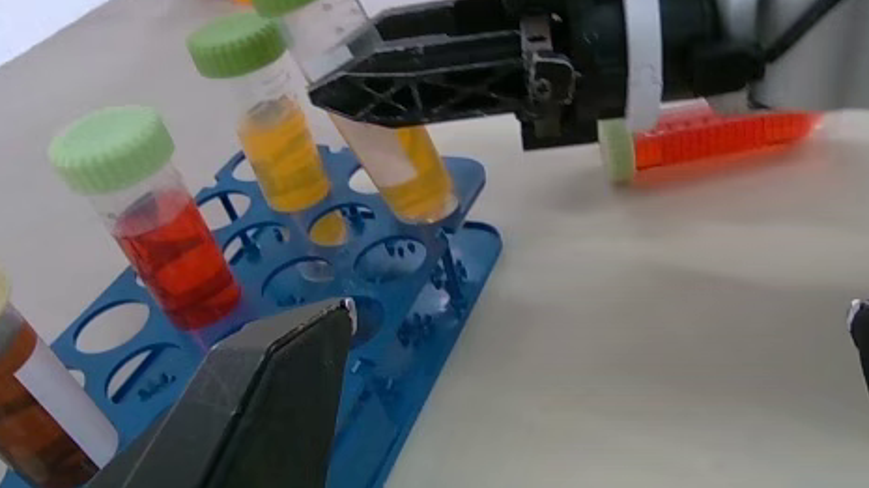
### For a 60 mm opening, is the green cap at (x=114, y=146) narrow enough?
yes

